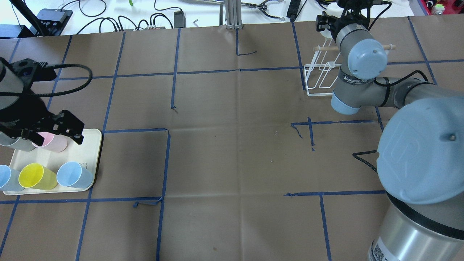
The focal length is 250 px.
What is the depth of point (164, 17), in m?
1.221
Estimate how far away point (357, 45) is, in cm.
55.2
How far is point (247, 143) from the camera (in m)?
0.858
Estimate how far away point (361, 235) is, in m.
0.721
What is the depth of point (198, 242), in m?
0.740
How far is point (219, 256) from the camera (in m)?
0.719
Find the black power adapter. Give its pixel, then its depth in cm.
(179, 19), 121.0 cm
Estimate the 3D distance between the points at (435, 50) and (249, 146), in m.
0.820
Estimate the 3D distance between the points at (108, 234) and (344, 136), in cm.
81.1
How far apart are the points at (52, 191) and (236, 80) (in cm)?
72.7
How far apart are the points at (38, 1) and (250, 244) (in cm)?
158.8
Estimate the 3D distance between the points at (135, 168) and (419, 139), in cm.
78.3
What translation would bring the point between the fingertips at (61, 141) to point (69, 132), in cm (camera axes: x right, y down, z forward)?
5.1, -2.0, -5.0
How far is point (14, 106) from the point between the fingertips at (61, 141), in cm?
16.2
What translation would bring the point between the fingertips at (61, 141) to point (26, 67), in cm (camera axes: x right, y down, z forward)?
0.9, -14.1, -10.9
